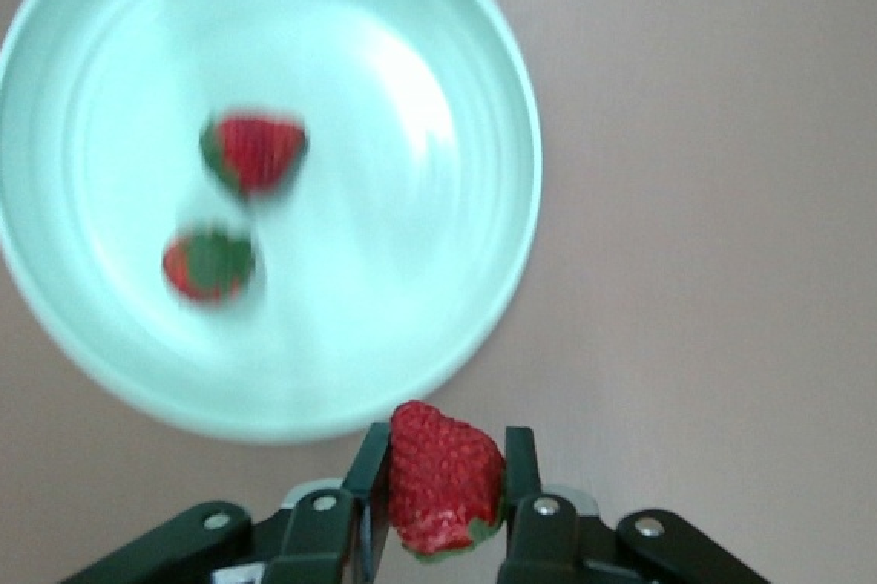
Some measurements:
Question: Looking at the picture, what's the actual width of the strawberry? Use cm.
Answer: 2.6

